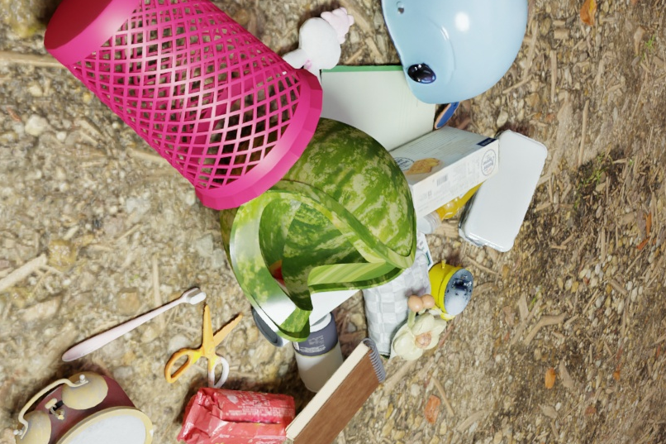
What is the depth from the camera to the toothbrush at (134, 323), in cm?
86.8
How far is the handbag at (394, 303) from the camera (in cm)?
114.7
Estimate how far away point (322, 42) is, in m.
0.938
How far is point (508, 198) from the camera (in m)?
1.293
